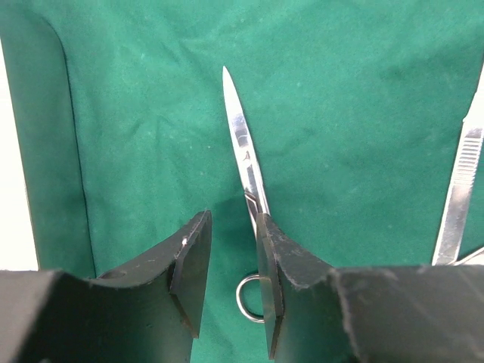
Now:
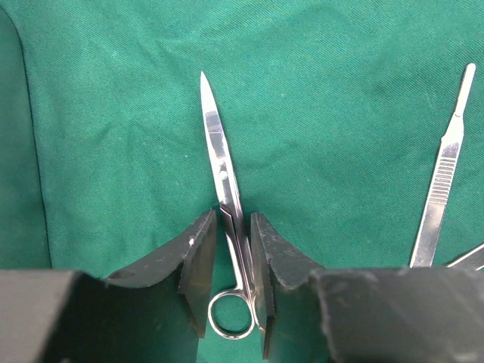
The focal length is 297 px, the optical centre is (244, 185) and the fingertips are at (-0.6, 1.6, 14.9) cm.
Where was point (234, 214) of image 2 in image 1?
[258, 200]
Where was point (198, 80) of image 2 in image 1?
[219, 75]
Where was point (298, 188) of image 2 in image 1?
[316, 174]
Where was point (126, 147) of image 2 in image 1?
[155, 141]
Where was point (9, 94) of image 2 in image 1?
[53, 97]
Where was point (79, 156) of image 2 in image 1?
[113, 151]
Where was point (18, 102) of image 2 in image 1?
[61, 105]
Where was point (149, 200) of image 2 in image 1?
[176, 189]
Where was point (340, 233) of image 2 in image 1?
[360, 218]
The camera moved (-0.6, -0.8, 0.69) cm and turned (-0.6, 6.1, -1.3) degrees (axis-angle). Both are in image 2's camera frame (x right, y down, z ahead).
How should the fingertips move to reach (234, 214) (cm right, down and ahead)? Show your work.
Same point in image 1: (258, 200)
Lens distortion: small
With the camera's turn undone = (258, 200) rotated by (0.6, -6.1, 1.3) degrees = (226, 197)
Disparity in y = 197 - 214 = -17 px
Pixels from centre = 197 - 185 = 12 px
Depth = (focal length * move down - pixels from centre * move ahead) / disparity = (297 * (-0.8) - 12 * 0.69) / (-17) = (-237.6 - 8.28) / (-17) = -245.88 / (-17) = 14.5 cm
Right of the camera = (x - centre x) * depth / focal length = (234 - 244) * 14.5 / 297 = -0.5 cm
Down from the camera = (y - centre y) * depth / focal length = (214 - 185) * 14.5 / 297 = 1.4 cm
Offset = (right, down, depth) - fingertips = (-0.5, 1.4, 14.5) - (-0.6, 1.6, 14.9) = (0.1, -0.2, -0.4) cm
Would the fingertips close on that exact spot? yes
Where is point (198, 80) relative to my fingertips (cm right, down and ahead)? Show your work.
Same point in image 1: (219, 75)
Lens distortion: small
With the camera's turn undone = (219, 75) rotated by (0.6, -6.1, 1.3) degrees = (189, 69)
Disparity in y = 69 - 80 = -11 px
Pixels from centre = 69 - 185 = -116 px
Depth = (focal length * move down - pixels from centre * move ahead) / disparity = (297 * (-0.8) - (-116) * 0.69) / (-11) = (-237.6 - (-80.04)) / (-11) = -157.56 / (-11) = 14.3 cm
Right of the camera = (x - centre x) * depth / focal length = (198 - 244) * 14.3 / 297 = -2.2 cm
Down from the camera = (y - centre y) * depth / focal length = (80 - 185) * 14.3 / 297 = -5.1 cm
Offset = (right, down, depth) - fingertips = (-2.2, -5.1, 14.3) - (-0.6, 1.6, 14.9) = (-1.6, -6.7, -0.6) cm
Would the fingertips close on that exact spot? no
